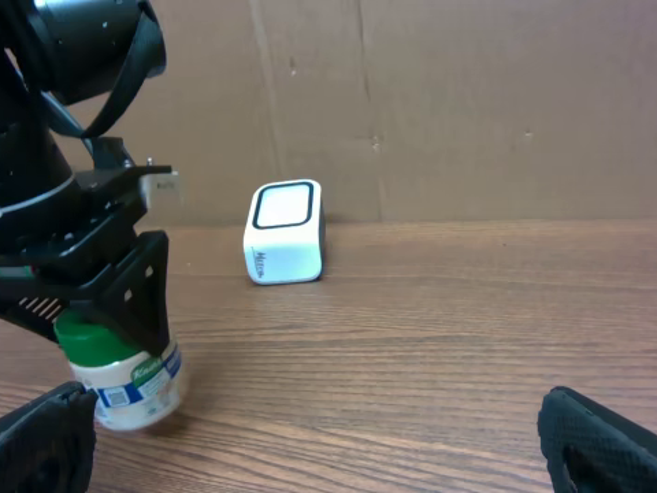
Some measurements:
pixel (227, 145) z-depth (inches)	26.8
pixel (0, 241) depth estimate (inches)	8.8
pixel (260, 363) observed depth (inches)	15.8
